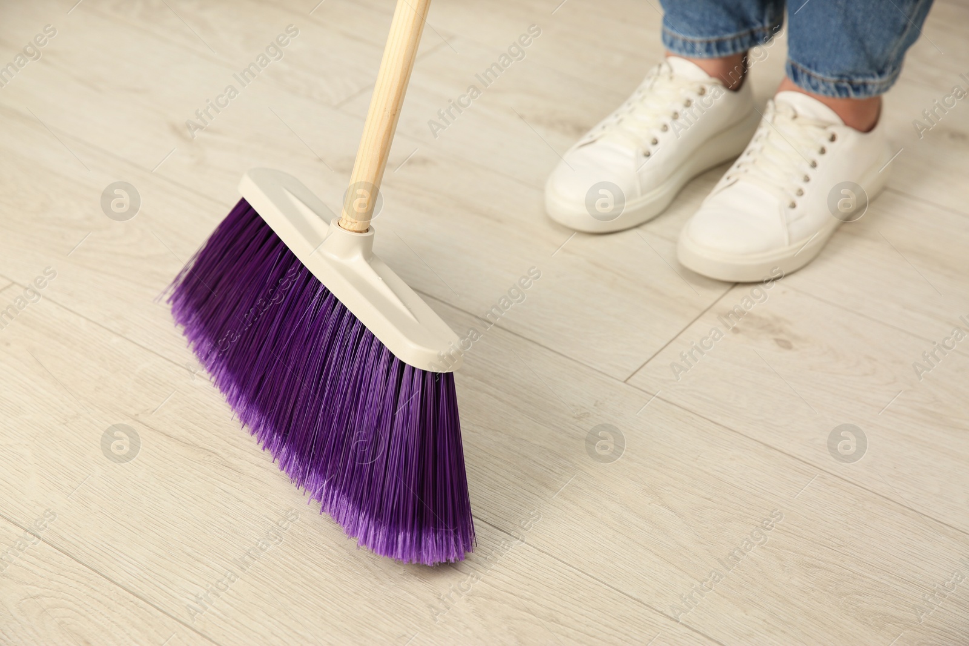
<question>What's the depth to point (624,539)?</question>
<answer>Depth: 104.9 centimetres.</answer>
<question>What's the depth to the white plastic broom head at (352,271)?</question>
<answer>Depth: 103.7 centimetres.</answer>
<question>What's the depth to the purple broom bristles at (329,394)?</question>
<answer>Depth: 104.5 centimetres.</answer>
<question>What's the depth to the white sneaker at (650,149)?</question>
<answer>Depth: 132.9 centimetres.</answer>
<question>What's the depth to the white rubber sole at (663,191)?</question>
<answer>Depth: 134.4 centimetres.</answer>
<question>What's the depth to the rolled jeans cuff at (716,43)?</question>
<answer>Depth: 133.9 centimetres.</answer>
